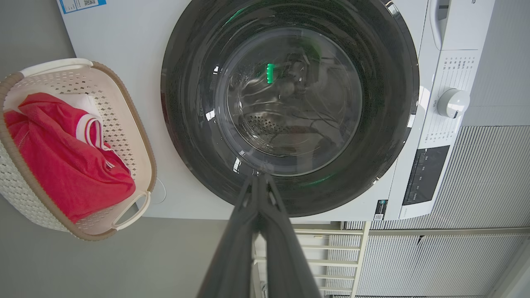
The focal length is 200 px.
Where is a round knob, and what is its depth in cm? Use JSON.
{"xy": [453, 102], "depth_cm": 34.1}
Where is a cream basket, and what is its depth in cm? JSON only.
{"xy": [124, 124], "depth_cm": 42.2}
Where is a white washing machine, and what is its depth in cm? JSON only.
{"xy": [124, 50], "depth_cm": 37.8}
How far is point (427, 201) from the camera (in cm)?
46.5
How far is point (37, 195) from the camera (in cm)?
23.9
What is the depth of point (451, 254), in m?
1.33
